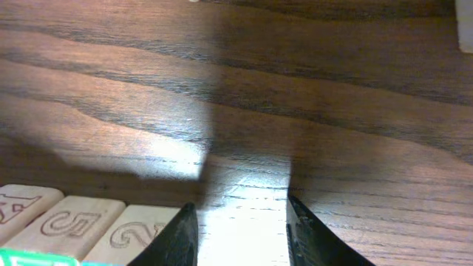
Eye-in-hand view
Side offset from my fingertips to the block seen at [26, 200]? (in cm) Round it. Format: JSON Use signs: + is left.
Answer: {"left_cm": 9}
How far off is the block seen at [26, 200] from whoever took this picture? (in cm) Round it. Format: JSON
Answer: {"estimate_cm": 10}
